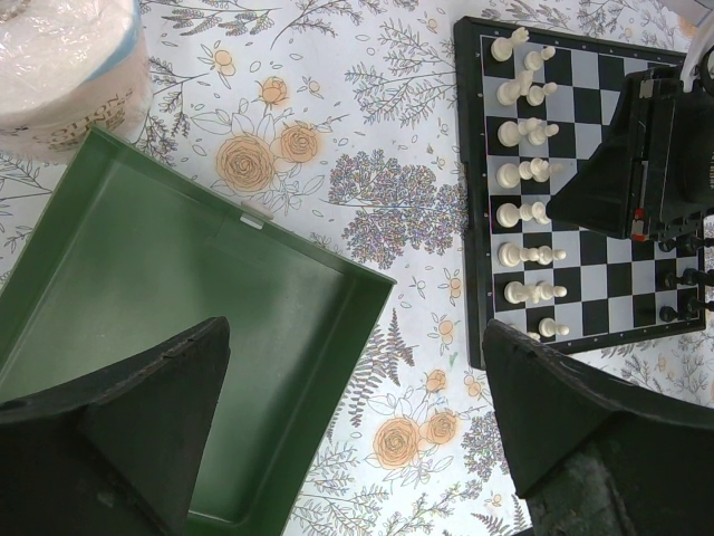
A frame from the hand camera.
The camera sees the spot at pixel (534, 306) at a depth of 37 cm.
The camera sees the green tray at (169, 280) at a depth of 28 cm.
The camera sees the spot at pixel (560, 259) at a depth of 38 cm.
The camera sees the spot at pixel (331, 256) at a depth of 26 cm.
